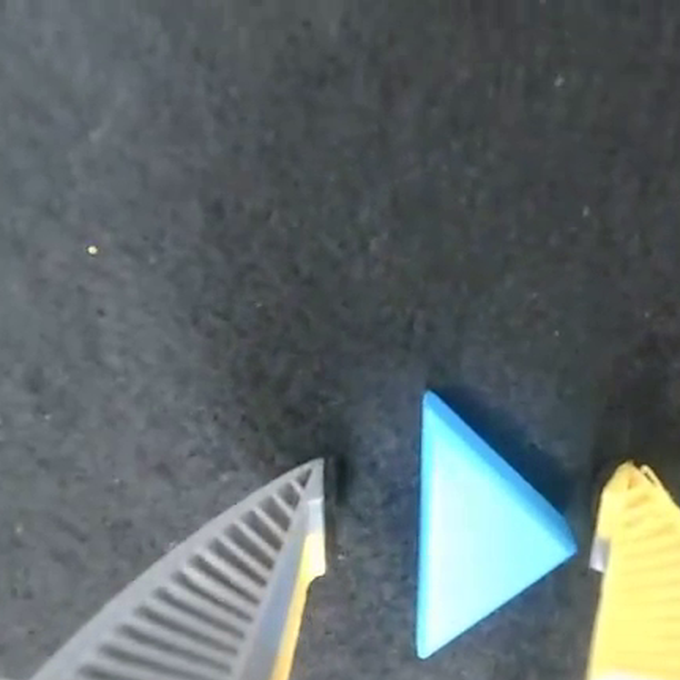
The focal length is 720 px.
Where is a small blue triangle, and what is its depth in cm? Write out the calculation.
Pixel: (483, 530)
Endpoints: (419, 524), (572, 528)
Apparent size = sqrt((572 - 419)^2 + (528 - 524)^2) = 153 px
Actual size ≈ 2.4 cm
Depth = focal length * actual size / apparent size = 720 * 2.4 / 153 = 11.3 cm
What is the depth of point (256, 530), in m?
0.102
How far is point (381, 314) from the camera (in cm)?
9.9
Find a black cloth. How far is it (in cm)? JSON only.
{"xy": [122, 190], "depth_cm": 9.1}
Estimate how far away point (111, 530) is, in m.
0.115
